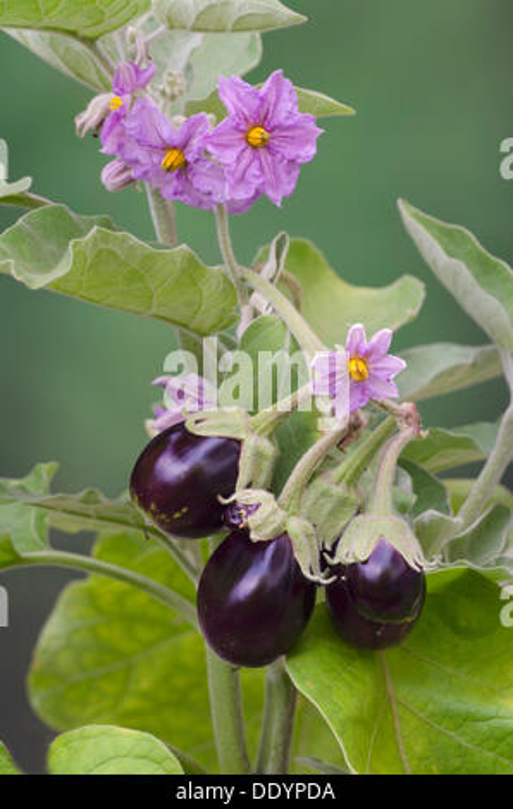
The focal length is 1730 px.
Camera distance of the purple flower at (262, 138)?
651 mm
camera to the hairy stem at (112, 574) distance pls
751 mm
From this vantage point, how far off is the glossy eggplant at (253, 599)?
630 mm
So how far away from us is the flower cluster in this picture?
661 mm
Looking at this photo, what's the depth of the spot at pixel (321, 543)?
647 mm
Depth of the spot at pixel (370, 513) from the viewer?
640 mm
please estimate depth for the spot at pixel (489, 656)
676 mm
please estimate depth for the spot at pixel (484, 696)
673 mm
